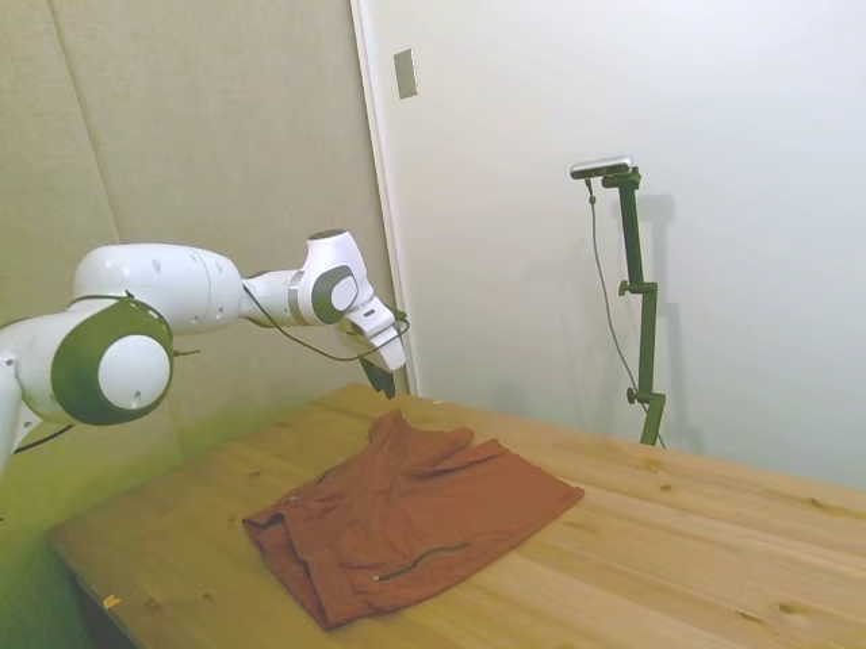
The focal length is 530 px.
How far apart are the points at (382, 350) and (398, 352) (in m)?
0.033
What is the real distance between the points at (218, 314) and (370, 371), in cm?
45.4
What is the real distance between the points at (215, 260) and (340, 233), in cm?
28.5
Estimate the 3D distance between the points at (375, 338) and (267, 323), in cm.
18.2
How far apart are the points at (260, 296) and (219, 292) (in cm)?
23.7
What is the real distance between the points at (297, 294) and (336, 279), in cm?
6.5
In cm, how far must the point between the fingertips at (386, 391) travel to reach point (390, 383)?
4.2
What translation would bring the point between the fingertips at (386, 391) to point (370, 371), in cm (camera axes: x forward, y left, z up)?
-1.7, 3.1, 4.3
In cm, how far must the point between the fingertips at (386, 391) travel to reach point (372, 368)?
5.7
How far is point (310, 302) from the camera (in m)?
0.820
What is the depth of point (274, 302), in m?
0.852
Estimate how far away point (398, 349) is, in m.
0.935
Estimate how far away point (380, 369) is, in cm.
100.3
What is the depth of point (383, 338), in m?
0.920
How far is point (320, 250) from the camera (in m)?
0.865
